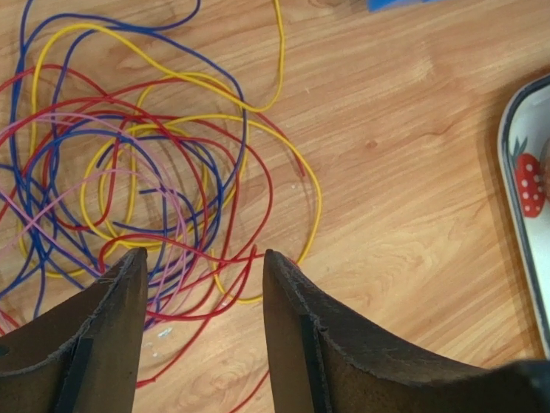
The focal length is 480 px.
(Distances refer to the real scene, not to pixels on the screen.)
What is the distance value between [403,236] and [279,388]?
250mm

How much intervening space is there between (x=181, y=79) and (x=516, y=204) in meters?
0.258

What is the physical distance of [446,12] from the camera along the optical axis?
349 mm

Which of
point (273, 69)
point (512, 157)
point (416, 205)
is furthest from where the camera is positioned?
point (512, 157)

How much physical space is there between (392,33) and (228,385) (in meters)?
0.248

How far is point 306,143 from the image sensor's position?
303mm

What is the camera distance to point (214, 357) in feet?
0.931

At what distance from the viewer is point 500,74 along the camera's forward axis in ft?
1.237

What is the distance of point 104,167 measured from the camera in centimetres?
24.7

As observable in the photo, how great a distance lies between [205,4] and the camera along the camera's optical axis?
10.46 inches

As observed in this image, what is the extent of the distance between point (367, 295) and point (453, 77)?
0.540 feet

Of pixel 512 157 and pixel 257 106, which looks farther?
pixel 512 157

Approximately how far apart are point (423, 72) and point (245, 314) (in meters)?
0.204

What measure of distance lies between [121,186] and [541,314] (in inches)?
12.87

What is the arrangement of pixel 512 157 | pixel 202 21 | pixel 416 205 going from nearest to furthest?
pixel 202 21
pixel 416 205
pixel 512 157

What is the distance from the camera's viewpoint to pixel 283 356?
0.345 feet

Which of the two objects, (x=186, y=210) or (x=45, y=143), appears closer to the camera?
(x=45, y=143)

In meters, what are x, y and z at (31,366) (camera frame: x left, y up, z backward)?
(0.031, -0.020, -0.057)

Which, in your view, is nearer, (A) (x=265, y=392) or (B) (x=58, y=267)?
(B) (x=58, y=267)

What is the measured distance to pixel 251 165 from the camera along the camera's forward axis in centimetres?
28.7

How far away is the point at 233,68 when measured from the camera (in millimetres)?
277

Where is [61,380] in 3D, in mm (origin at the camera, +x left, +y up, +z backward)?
(27, -22, -58)

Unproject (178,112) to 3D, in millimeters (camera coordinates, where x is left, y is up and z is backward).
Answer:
(54, 52, -263)
